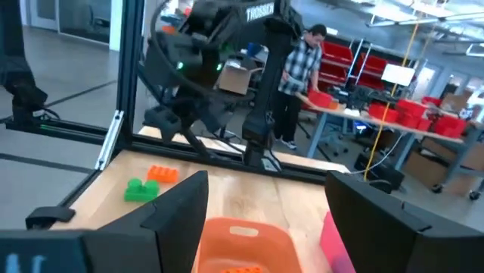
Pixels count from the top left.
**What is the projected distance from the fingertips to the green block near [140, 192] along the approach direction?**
roughly 0.312 m

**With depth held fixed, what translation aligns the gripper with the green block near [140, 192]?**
left: 0.212 m; down: 0.212 m

